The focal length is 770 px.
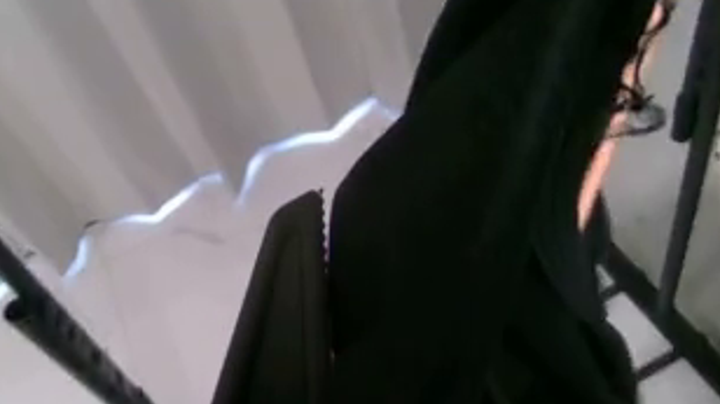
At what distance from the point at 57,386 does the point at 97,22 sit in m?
0.688

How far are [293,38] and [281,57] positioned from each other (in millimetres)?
44

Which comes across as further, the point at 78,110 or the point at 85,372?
the point at 78,110

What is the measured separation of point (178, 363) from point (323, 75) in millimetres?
602

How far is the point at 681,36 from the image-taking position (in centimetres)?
160.7

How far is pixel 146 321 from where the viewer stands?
1.427m

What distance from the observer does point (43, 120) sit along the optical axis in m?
1.224

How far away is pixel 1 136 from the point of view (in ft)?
3.956

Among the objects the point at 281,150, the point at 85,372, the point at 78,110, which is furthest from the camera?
the point at 281,150

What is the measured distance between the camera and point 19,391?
1370 mm

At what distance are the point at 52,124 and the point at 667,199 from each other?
1073mm

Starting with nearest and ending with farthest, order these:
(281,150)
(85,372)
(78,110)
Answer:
(85,372)
(78,110)
(281,150)

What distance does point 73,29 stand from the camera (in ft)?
3.718

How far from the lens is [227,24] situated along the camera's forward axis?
4.148 feet

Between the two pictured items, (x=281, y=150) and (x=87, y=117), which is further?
(x=281, y=150)

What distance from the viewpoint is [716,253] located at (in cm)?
129.7

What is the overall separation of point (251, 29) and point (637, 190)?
74.2 cm

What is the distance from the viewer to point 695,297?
1.275m

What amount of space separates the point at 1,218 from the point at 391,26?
80.4cm

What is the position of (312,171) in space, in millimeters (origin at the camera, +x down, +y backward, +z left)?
(-60, -1544, 103)

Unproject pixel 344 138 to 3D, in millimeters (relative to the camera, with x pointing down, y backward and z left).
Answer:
(-128, -1584, 38)

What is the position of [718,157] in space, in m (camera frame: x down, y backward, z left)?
(-0.050, -0.933, -0.409)
